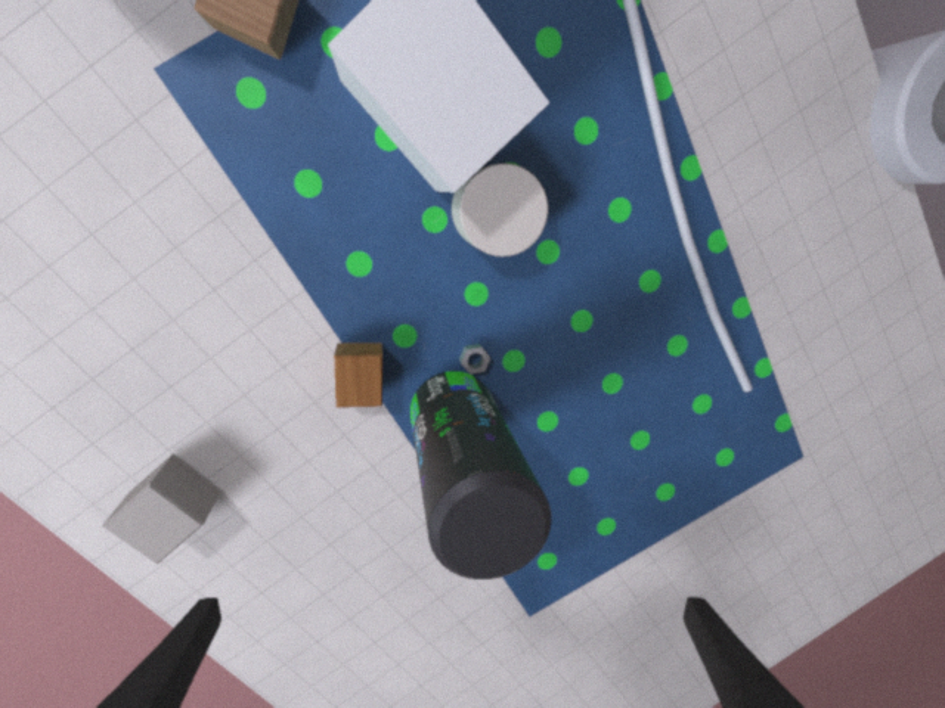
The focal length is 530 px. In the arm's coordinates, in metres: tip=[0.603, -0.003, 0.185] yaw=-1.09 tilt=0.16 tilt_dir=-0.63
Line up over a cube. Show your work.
Cube: pixel (251, 21)
Going straight down, the gripper lands at: (404, 336)
Gap right in the image: about -0.067 m
Gap up in the image: about 0.158 m
Image right, in the arm's axes = (cos(yaw), sin(yaw)) = (cos(-1.09), sin(-1.09)) = (0.462, -0.887)
Image up, in the arm's axes = (-sin(yaw), cos(yaw)) = (0.887, 0.462)
Move = gap right * image right + gap up * image up = -0.067 * (0.462, -0.887) + 0.158 * (0.887, 0.462) = (0.109, 0.132) m
Goal = tip + move = (0.603, -0.003) + (0.109, 0.132) = (0.712, 0.129) m
Distance to move = sqrt(0.109^2 + 0.132^2) = 0.171 m
Lined up before moving (within 0.02 m)? 0.171 >= 0.02, so no
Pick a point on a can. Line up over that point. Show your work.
Can: pixel (474, 481)
Going straight down, the gripper lands at: (404, 336)
Gap right in the image: about 0.021 m
Gap up in the image: about -0.025 m
Image right, in the arm's axes = (cos(yaw), sin(yaw)) = (cos(-1.09), sin(-1.09)) = (0.462, -0.887)
Image up, in the arm's axes = (-sin(yaw), cos(yaw)) = (0.887, 0.462)
Move = gap right * image right + gap up * image up = 0.021 * (0.462, -0.887) + (-0.025) * (0.887, 0.462) = (-0.012, -0.030) m
Goal = tip + move = (0.603, -0.003) + (-0.012, -0.030) = (0.591, -0.033) m
Distance to move = sqrt((-0.012)^2 + (-0.030)^2) = 0.032 m
Lined up before moving (within 0.02 m)? 0.032 >= 0.02, so no
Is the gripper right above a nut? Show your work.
Nut: pixel (480, 363)
Going straight down, the gripper lands at: (404, 336)
Gap right in the image: about 0.047 m
Gap up in the image: about -0.018 m
Image right, in the arm's axes = (cos(yaw), sin(yaw)) = (cos(-1.09), sin(-1.09)) = (0.462, -0.887)
Image up, in the arm's axes = (-sin(yaw), cos(yaw)) = (0.887, 0.462)
Move = gap right * image right + gap up * image up = 0.047 * (0.462, -0.887) + (-0.018) * (0.887, 0.462) = (0.006, -0.050) m
Goal = tip + move = (0.603, -0.003) + (0.006, -0.050) = (0.609, -0.053) m
Distance to move = sqrt(0.006^2 + (-0.050)^2) = 0.050 m
Lined up (within 0.02 m)? 0.050 >= 0.02, so no
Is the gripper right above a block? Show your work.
Block: pixel (358, 375)
Going straight down, the gripper lands at: (404, 336)
Gap right in the image: about -0.028 m
Gap up in the image: about -0.015 m
Image right, in the arm's axes = (cos(yaw), sin(yaw)) = (cos(-1.09), sin(-1.09)) = (0.462, -0.887)
Image up, in the arm's axes = (-sin(yaw), cos(yaw)) = (0.887, 0.462)
Move = gap right * image right + gap up * image up = -0.028 * (0.462, -0.887) + (-0.015) * (0.887, 0.462) = (-0.026, 0.018) m
Goal = tip + move = (0.603, -0.003) + (-0.026, 0.018) = (0.577, 0.015) m
Distance to move = sqrt((-0.026)^2 + 0.018^2) = 0.032 m
Lined up (within 0.02 m)? 0.032 >= 0.02, so no
